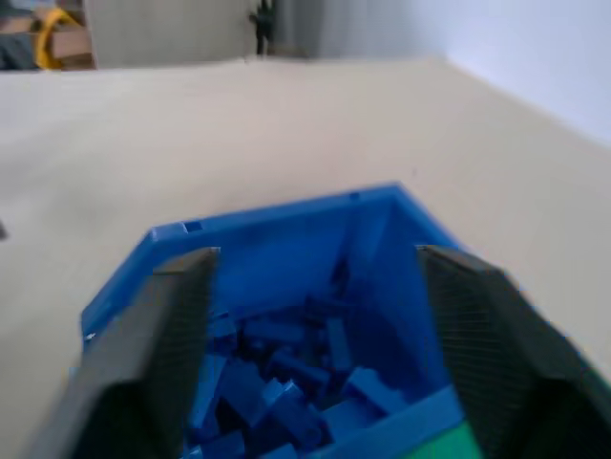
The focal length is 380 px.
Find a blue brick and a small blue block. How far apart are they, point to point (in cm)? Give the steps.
Blue brick: at (312, 380), depth ≈ 19.7 cm
Small blue block: at (364, 384), depth ≈ 18.1 cm
Gap across the image ≈ 2.5 cm
Depth gap = 19.7 - 18.1 = 1.6 cm
Straight-line distance = √(gap across the image² + depth gap²) = √(2.5² + 1.6²) = 3.0 cm
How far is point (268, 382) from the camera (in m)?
0.190
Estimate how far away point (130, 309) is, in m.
0.067
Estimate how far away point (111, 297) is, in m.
0.167
